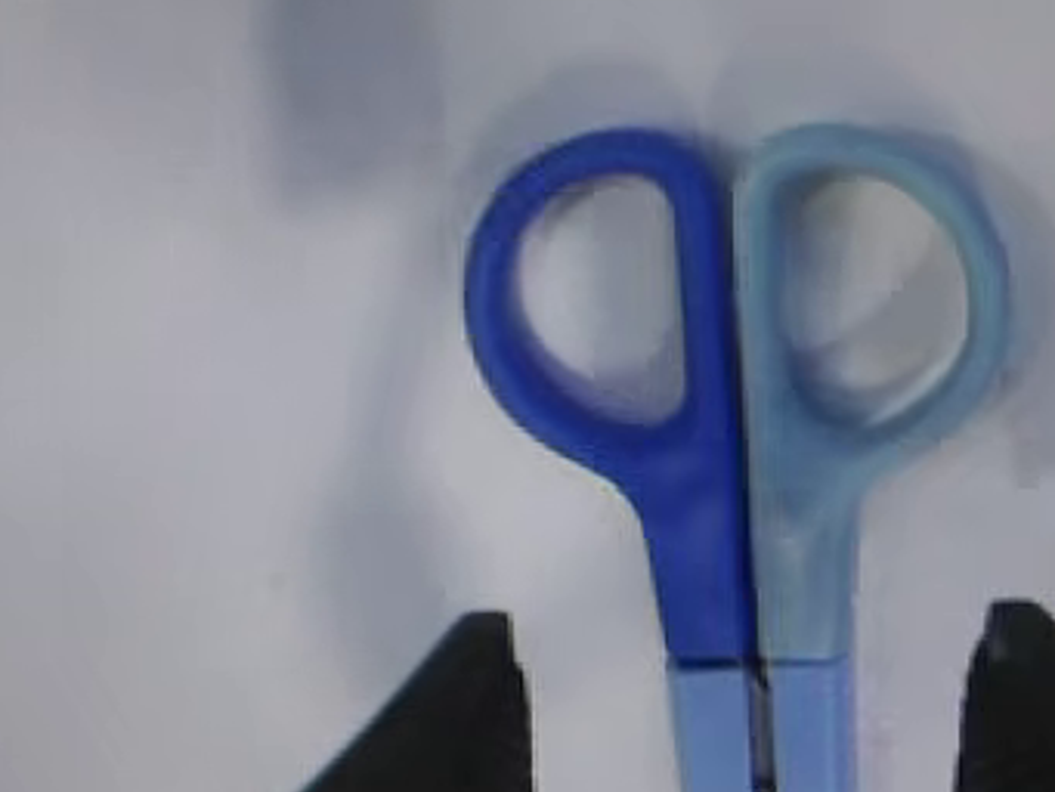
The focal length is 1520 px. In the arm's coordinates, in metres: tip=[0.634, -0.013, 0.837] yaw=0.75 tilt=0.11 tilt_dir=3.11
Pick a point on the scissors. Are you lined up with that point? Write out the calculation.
Scissors: pixel (734, 546)
Spot straight below the gripper: (753, 481)
Error right in the image ≈ -0.002 m
Error up in the image ≈ -0.006 m
Image right, in the arm's axes = (cos(yaw), sin(yaw)) = (cos(0.75), sin(0.75)) = (0.732, 0.682)
Image up, in the arm's axes = (-sin(yaw), cos(yaw)) = (-0.682, 0.732)
Move = error right * image right + error up * image up = -0.002 * (0.732, 0.682) + (-0.006) * (-0.682, 0.732) = (0.003, -0.006) m
New position = tip + move = (0.634, -0.013) + (0.003, -0.006) = (0.637, -0.019) m
Length of the move = sqrt(0.003^2 + (-0.006)^2) = 0.007 m
Lined up (within 0.02 m)? 0.007 < 0.02, so yes
